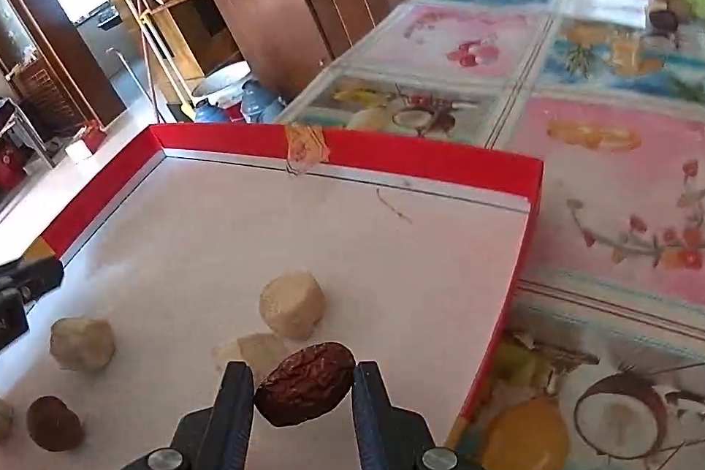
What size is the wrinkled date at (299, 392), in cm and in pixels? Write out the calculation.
Actual span: about 3.0 cm
Endpoints: (268, 421), (347, 348)
Apparent span = sqrt((347 - 268)^2 + (421 - 348)^2) = 108 px
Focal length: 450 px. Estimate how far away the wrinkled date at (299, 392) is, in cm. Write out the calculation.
Depth = focal length * actual span / apparent span = 450 * 3.0 / 108 = 12.5 cm
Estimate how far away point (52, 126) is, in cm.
354.9
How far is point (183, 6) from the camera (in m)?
1.735
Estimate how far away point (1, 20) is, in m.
3.180
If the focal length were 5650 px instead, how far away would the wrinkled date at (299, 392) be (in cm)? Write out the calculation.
Depth = focal length * actual span / apparent span = 5650 * 3.0 / 108 = 156.9 cm
